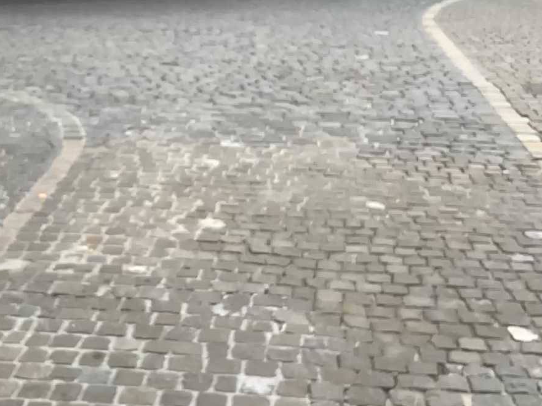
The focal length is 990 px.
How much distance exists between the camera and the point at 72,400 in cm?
292

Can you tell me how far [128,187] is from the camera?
4.89 meters

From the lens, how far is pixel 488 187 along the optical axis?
4976mm

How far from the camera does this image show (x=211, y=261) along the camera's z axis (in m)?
4.02

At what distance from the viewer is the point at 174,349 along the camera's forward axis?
128 inches

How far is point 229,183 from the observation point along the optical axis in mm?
4991

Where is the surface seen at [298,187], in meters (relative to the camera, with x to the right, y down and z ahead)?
(0.14, -0.08, 4.95)

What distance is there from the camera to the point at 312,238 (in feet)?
14.1

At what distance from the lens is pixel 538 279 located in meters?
3.92

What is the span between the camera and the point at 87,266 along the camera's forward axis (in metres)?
3.92
